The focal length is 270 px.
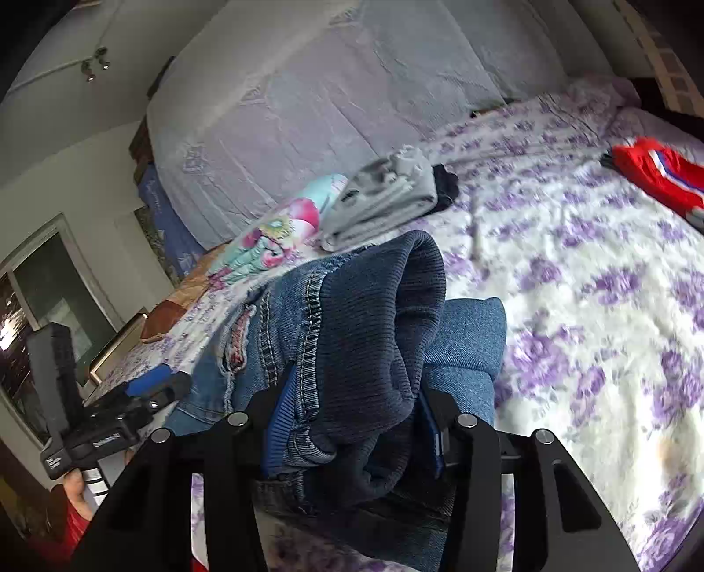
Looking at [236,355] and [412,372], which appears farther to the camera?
[236,355]

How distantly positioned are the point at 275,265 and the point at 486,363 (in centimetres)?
60.1

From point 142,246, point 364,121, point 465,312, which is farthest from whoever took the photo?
point 142,246

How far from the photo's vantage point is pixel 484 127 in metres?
0.538

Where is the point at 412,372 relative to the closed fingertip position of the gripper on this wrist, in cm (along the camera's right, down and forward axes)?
(2.2, -0.8, -2.6)

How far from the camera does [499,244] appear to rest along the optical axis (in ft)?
0.858

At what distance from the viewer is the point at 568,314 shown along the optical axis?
14.5cm

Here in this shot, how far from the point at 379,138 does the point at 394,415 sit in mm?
877

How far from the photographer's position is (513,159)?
0.460 metres

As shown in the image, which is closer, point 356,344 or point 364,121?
point 356,344

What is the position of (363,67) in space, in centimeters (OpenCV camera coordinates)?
(3.0, -72.0, 61.1)

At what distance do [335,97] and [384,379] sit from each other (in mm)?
936

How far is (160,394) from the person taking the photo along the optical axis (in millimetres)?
150

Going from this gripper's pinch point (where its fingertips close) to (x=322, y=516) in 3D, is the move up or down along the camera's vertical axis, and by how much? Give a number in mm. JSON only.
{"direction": "down", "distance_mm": 61}

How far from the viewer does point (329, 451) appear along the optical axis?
0.307ft

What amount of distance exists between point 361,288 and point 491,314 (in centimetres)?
7.8

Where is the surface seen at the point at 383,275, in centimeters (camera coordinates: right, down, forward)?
(1.2, -1.0, 11.1)

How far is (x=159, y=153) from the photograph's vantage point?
100.4 centimetres

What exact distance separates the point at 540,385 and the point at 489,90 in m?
0.773

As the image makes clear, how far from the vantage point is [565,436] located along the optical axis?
92 mm

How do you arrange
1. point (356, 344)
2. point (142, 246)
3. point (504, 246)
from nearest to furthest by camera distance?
point (356, 344), point (504, 246), point (142, 246)

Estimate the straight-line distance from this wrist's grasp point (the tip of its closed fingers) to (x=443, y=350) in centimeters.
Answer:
4.5

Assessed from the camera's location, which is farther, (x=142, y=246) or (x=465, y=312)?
(x=142, y=246)

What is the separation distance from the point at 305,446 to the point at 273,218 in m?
0.656

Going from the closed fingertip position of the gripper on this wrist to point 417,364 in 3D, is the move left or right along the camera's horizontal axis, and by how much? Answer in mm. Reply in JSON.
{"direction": "right", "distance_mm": 25}

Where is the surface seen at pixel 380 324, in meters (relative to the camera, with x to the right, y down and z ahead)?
(0.010, 0.009, 0.100)

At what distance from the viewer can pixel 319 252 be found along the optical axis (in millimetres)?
584
